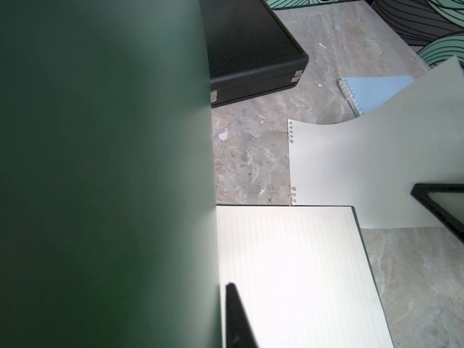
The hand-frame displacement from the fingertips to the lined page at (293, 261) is 10.3 cm to the right, 12.9 cm down and 13.2 cm forward.
